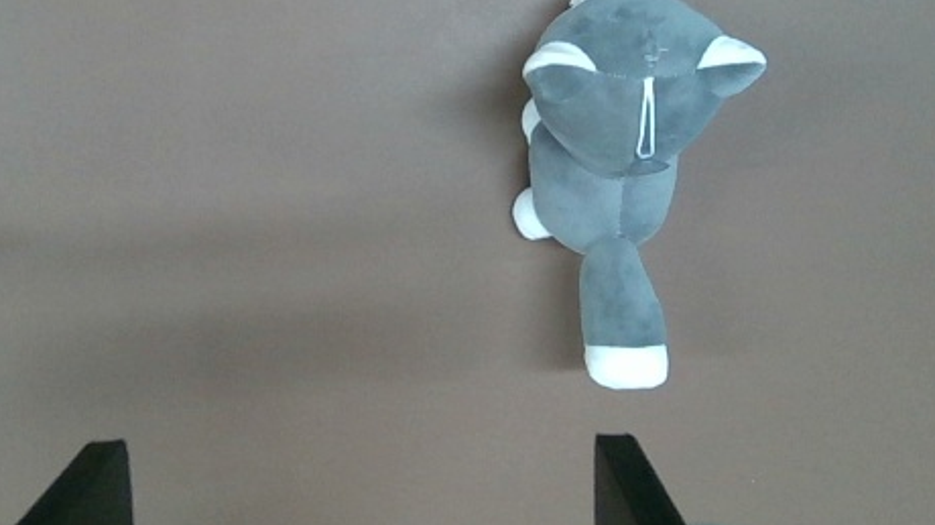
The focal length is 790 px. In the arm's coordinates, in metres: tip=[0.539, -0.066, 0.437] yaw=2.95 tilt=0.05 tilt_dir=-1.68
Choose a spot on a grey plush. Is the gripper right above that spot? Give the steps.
Grey plush: pixel (629, 72)
Where the gripper would land: (399, 203)
Gap right in the picture ≈ 0.134 m
Gap up in the picture ≈ 0.091 m
Picture right, in the arm's axes = (cos(yaw), sin(yaw)) = (cos(2.95), sin(2.95)) = (-0.982, 0.190)
Picture up, in the arm's axes = (-sin(yaw), cos(yaw)) = (-0.190, -0.982)
Move = gap right · picture right + gap up · picture up = 0.134 · (-0.982, 0.190) + 0.091 · (-0.190, -0.982) = (-0.149, -0.064) m
Target = tip + move = (0.539, -0.066) + (-0.149, -0.064) = (0.390, -0.130) m
Length of the move = √((-0.149)² + (-0.064)²) = 0.162 m
Lined up (within 0.02 m)? 0.162 ≥ 0.02, so no
